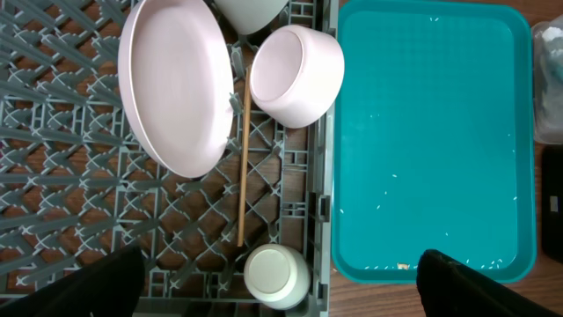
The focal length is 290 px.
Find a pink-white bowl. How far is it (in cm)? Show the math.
Pixel: (296, 75)
Opposite edges: (274, 119), (318, 32)
Size in pixels = sqrt((318 - 274)^2 + (119 - 32)^2) = 97 px
Actual size: about 10.3 cm
Depth = focal length * actual size / size in pixels = 290 * 10.3 / 97 = 30.8 cm
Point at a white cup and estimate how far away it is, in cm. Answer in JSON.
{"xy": [277, 275], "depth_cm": 29.5}
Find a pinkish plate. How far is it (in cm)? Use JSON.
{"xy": [171, 84], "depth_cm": 28.6}
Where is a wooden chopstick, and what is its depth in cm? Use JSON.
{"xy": [244, 167], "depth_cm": 37.4}
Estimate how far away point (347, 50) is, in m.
0.421
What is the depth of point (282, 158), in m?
0.396
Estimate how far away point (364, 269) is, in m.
0.407
